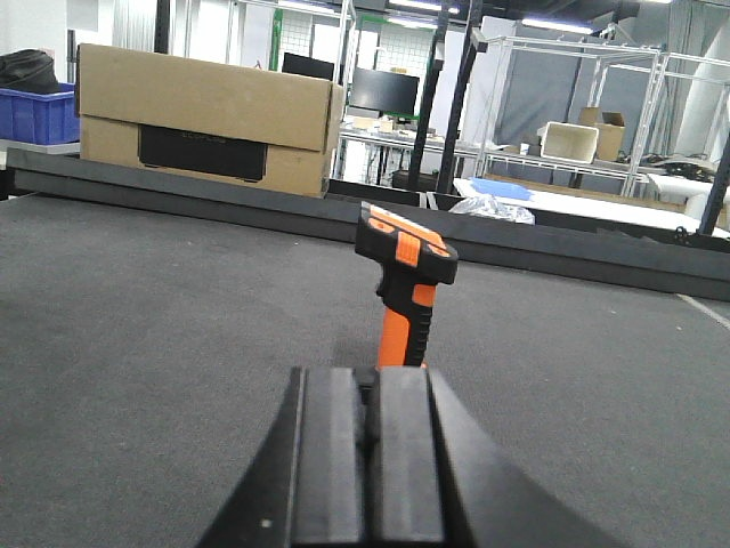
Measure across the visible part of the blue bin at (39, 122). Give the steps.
Real span ≈ 15.0 cm
Edges: (39, 95), (39, 144)
Span in the image = 144 - 95 = 49 px
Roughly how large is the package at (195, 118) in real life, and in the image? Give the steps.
Real span ≈ 49.7 cm
Edges: (79, 101), (337, 140)
Span in the image = √((337 - 79)² + (140 - 101)²) = 261 px
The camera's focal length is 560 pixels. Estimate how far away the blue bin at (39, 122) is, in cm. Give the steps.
Depth = focal length · real span / span in the image = 560 · 15.0 / 49 = 171.4 cm
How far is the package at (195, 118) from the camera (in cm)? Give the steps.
Depth = focal length · real span / span in the image = 560 · 49.7 / 261 = 106.6 cm
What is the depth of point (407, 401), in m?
0.097
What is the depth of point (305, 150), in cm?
110.6
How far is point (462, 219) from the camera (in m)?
1.078
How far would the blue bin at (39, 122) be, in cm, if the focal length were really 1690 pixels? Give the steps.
Depth = focal length · real span / span in the image = 1690 · 15.0 / 49 = 517.3 cm
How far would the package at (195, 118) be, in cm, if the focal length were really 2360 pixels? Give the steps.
Depth = focal length · real span / span in the image = 2360 · 49.7 / 261 = 449.4 cm
